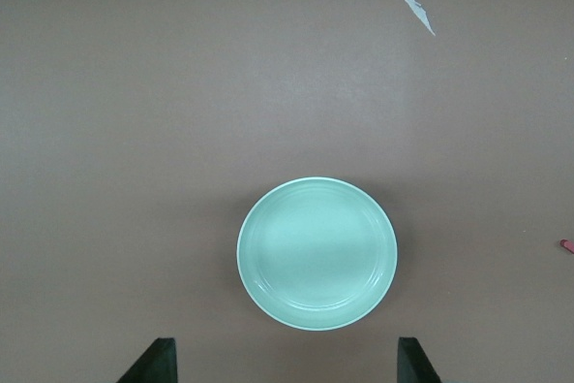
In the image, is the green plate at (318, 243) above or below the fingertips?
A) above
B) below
A
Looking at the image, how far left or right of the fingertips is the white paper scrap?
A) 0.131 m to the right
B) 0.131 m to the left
A
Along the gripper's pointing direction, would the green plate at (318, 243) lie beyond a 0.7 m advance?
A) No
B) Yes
A
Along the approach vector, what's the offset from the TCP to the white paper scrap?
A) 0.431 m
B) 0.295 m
B
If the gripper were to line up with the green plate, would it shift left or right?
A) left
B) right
B
